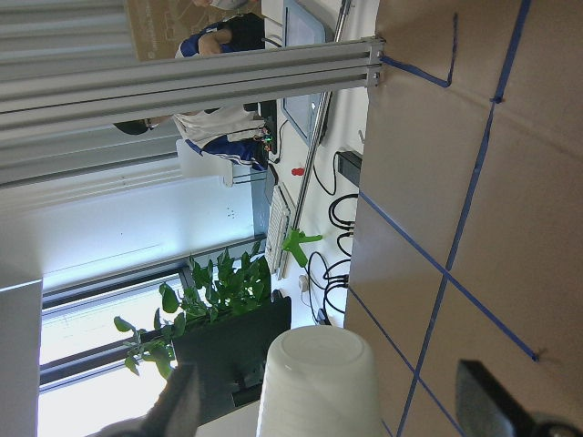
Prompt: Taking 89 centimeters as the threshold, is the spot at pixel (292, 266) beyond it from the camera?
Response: Yep

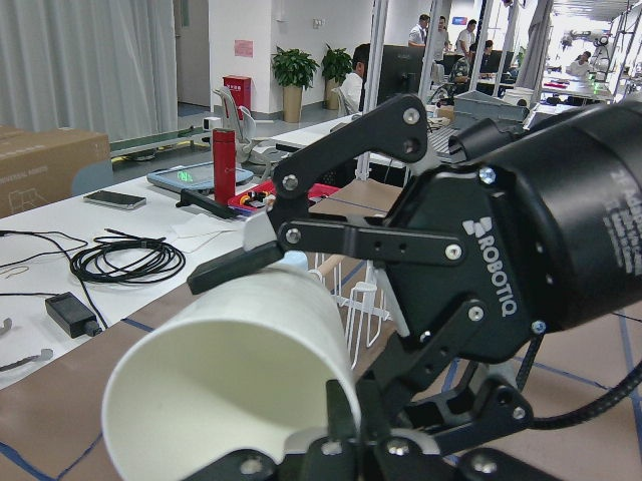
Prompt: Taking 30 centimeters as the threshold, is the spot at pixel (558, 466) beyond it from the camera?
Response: Yep

